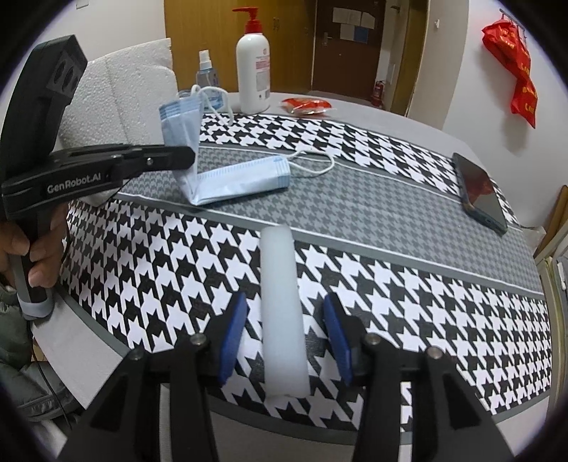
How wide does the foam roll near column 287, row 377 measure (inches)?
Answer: ~0.9 in.
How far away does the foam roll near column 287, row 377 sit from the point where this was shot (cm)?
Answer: ~9.3 cm.
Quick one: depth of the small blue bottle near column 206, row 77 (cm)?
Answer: ~30.1 cm.
